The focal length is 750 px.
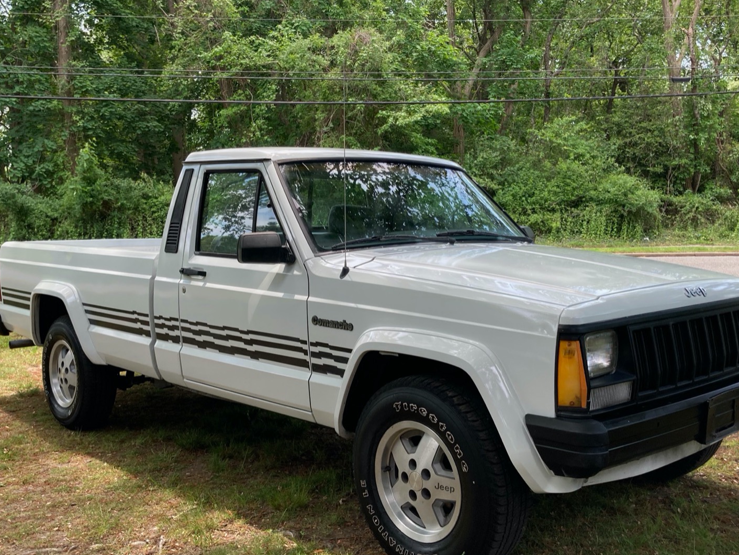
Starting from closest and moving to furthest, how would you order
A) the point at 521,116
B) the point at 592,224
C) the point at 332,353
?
the point at 332,353
the point at 592,224
the point at 521,116

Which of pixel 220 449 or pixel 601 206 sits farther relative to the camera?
pixel 601 206

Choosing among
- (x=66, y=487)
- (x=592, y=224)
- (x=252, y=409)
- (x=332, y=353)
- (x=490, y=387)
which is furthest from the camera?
(x=592, y=224)

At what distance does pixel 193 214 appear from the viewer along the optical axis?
478 centimetres

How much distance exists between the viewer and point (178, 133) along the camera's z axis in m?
30.3

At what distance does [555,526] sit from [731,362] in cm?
124

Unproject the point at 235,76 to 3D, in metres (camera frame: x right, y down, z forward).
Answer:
(-4.35, -6.51, 24.34)

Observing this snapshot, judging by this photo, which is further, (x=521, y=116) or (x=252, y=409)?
(x=521, y=116)

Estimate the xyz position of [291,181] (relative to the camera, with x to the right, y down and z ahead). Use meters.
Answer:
(-0.44, -0.55, 4.27)

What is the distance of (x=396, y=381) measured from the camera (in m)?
3.52

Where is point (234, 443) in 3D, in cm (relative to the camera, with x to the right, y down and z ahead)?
(-97, 119, 538)

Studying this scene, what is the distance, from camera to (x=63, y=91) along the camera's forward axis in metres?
27.4

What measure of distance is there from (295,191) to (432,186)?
3.05 ft

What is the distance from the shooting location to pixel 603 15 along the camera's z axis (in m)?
30.1

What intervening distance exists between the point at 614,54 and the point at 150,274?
2963 cm

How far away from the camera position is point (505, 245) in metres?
4.39

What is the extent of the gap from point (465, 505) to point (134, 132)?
27932 millimetres

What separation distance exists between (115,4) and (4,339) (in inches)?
912

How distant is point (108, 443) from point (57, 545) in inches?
64.1

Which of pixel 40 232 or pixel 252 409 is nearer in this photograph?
pixel 252 409

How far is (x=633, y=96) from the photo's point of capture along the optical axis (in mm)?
26959

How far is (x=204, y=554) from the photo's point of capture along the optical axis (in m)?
3.73

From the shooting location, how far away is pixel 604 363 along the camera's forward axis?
3051 mm
